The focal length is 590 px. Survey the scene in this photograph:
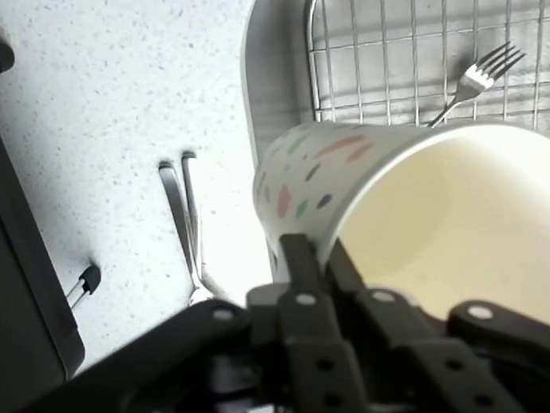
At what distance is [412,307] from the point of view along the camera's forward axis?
0.131m

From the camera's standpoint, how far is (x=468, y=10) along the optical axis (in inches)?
22.41

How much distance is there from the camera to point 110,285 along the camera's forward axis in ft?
1.616

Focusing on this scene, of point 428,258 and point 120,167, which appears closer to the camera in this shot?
point 428,258

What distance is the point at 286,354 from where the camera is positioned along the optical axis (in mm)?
102

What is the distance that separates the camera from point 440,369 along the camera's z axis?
10.0 cm

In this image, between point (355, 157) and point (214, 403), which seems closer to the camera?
point (214, 403)

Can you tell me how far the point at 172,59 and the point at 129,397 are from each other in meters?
0.332

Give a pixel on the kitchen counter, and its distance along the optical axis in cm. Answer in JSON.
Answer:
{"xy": [164, 44], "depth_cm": 39.0}

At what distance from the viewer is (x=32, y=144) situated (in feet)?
1.439

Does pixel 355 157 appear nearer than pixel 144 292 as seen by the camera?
Yes

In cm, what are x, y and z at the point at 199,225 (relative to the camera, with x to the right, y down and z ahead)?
(-6.0, 1.5, 45.3)

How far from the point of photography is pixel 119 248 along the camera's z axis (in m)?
0.472

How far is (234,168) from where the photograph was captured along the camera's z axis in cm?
42.7

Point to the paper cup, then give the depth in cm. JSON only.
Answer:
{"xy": [433, 222], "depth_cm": 23.5}

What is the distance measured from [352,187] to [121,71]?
0.290m

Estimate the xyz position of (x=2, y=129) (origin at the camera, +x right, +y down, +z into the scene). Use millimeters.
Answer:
(-212, -60, 436)

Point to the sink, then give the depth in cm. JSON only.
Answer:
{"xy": [276, 71], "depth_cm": 51.9}

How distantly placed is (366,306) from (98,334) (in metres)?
0.443

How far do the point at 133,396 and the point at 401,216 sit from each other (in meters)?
0.173
